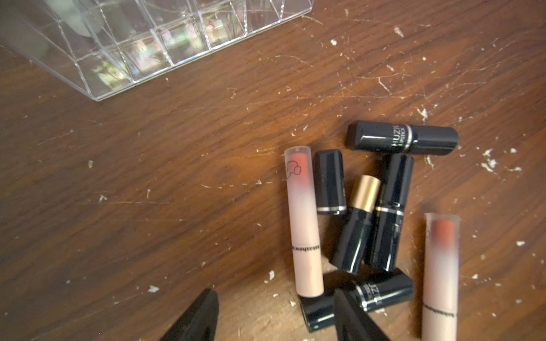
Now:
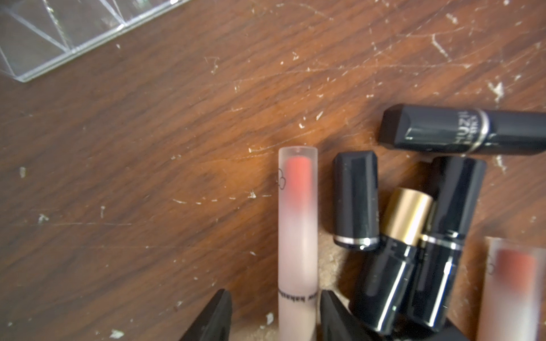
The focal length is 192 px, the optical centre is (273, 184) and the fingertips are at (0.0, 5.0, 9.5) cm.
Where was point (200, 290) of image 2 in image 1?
[220, 253]
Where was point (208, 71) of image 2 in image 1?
[229, 97]
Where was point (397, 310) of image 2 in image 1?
[362, 259]
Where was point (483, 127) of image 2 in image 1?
[409, 135]
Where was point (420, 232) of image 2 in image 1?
[375, 203]
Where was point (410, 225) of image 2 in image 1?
[368, 199]
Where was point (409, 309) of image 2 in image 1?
[370, 259]
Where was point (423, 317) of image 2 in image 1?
[381, 265]
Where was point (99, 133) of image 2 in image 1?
[149, 137]
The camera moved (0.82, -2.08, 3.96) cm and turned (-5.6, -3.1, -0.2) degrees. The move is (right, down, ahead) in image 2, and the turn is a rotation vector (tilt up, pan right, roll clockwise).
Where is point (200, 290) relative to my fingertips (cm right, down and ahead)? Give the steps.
Match in image 1: (220, 253)
Lens distortion: small
With the camera's turn undone = (220, 253) rotated by (5.6, 3.1, 0.2) degrees = (232, 232)
Disparity in y = 232 − 290 = -58 px
Pixels from centre = 232 − 184 = 48 px
Depth = (focal length × move down − pixels from centre × move ahead) ÷ disparity = (192 × (-2.08) − 48 × 3.96) ÷ (-58) = (-399.36 − 190.08) ÷ (-58) = -589.44 ÷ (-58) = 10.2 cm
Right of the camera ≈ -3.8 cm
Down from the camera ≈ 5.2 cm
Offset = (right, down, depth) − fingertips = (-3.8, 5.2, 10.2) − (0.0, 5.0, 9.5) = (-3.8, 0.2, 0.7) cm
Between the fingers? maybe
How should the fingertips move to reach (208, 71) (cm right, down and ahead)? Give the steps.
Match in image 1: (229, 97)
Lens distortion: small
With the camera's turn undone = (229, 97) rotated by (5.6, 3.1, 0.2) degrees = (238, 74)
Disparity in x = 238 − 208 = 30 px
Pixels from centre = 238 − 273 = -35 px
Depth = (focal length × move right − pixels from centre × move ahead) ÷ disparity = (192 × 0.82 − (-35) × 3.96) ÷ 30 = (157.44 − (-138.6)) ÷ 30 = 296.04 ÷ 30 = 9.9 cm
Right of the camera ≈ -3.3 cm
Down from the camera ≈ -5.5 cm
Offset = (right, down, depth) − fingertips = (-3.3, -5.5, 9.9) − (0.0, 5.0, 9.5) = (-3.3, -10.5, 0.4) cm
Between the fingers? no
